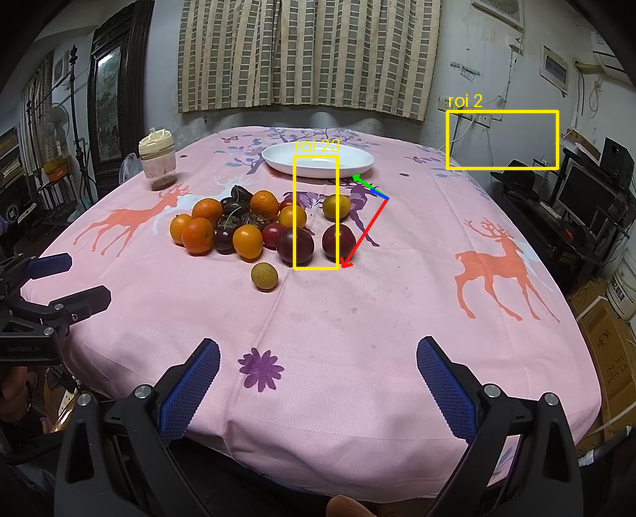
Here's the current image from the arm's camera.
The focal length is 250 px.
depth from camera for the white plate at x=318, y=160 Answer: 56.0 centimeters
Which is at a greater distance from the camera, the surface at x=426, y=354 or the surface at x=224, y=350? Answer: the surface at x=224, y=350
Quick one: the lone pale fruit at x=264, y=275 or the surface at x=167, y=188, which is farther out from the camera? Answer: the surface at x=167, y=188
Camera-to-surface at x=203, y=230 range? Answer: 26.1 centimeters
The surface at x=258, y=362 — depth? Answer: 16.6 centimeters
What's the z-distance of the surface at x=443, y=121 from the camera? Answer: 104.1 centimeters
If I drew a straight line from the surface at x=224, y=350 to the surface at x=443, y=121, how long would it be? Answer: 145.5 centimeters
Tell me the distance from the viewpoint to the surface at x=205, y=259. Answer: 26.8 centimeters
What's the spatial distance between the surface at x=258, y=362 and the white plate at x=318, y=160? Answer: 52.2 centimeters
